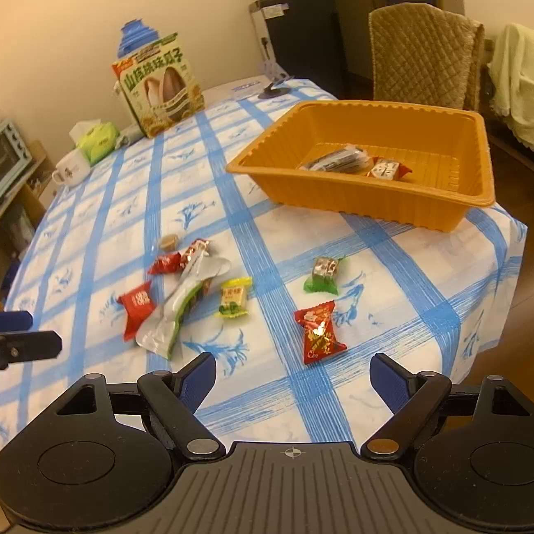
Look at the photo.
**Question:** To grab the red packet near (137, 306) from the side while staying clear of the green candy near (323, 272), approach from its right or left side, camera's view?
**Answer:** left

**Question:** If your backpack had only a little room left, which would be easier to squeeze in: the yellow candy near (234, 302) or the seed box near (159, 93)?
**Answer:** the yellow candy

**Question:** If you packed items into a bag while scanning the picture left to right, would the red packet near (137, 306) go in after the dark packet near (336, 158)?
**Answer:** no

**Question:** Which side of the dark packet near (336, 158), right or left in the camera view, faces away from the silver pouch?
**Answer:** right

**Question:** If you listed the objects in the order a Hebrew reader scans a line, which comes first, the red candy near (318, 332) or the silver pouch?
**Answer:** the red candy

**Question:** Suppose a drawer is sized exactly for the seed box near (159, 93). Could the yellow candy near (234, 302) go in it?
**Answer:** yes

